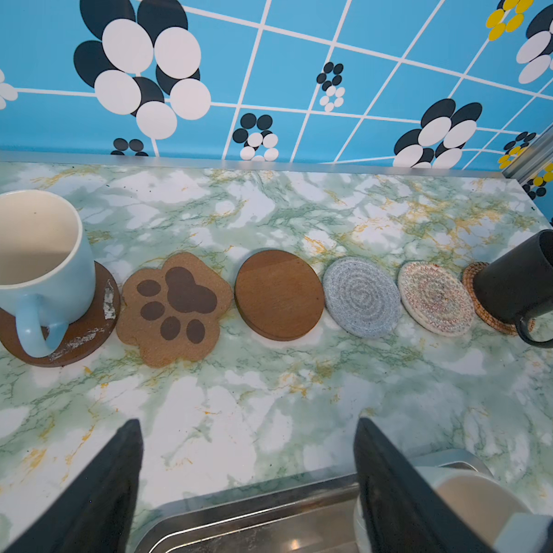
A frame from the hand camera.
Q1. If this photo were rotated 90 degrees counterclockwise, would the mug end up nearer the top or bottom?
A1. bottom

Q2. If the image were rotated by two quarter turns, would the mug sit on the right or left?
A2. right

Q3. Would the paw coaster @ <168, 311> appear on the right or left if this photo were shown unmirrored?
A3. left

